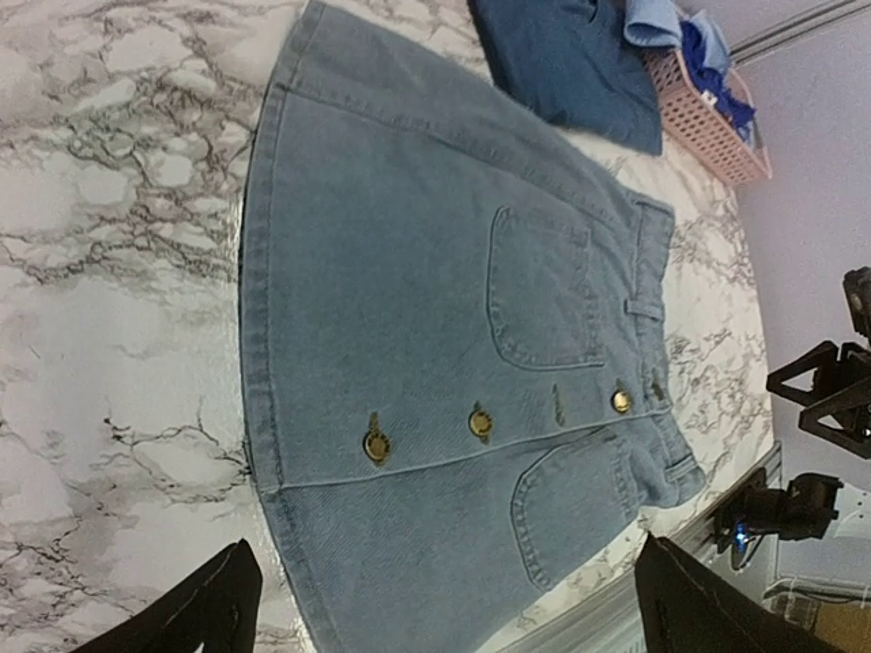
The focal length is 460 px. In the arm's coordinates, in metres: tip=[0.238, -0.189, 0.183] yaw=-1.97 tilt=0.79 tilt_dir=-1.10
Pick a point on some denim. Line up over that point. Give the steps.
Denim: at (445, 265)
Going straight down, the gripper lands at: (282, 472)
Offset right in the image ~ 0.108 m
Offset up in the image ~ 0.130 m
Image right, in the arm's axes = (cos(yaw), sin(yaw)) = (cos(-1.97), sin(-1.97)) = (-0.389, -0.921)
Image up, in the arm's axes = (-sin(yaw), cos(yaw)) = (0.921, -0.389)
Move = offset right * image right + offset up * image up = 0.108 * (-0.389, -0.921) + 0.130 * (0.921, -0.389) = (0.078, -0.150) m
Target = tip + move = (0.238, -0.189) + (0.078, -0.150) = (0.316, -0.339) m
Length of the move = sqrt(0.078**2 + (-0.150)**2) = 0.169 m
Already lined up (within 0.02 m)? 0.169 >= 0.02, so no
